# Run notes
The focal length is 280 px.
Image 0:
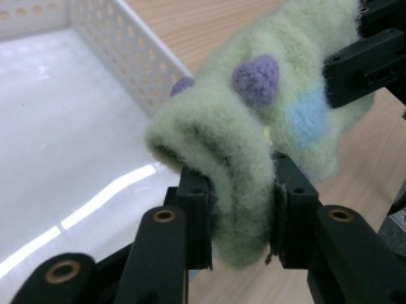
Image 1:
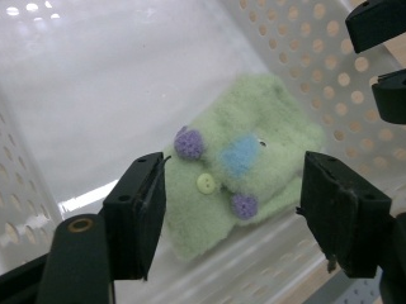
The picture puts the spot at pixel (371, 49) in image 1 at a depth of 15.9 cm.
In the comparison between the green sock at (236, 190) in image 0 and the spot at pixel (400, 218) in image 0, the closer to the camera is the green sock at (236, 190) in image 0.
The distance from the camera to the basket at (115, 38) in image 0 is 26.0 cm.
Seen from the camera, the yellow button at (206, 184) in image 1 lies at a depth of 15.1 cm.
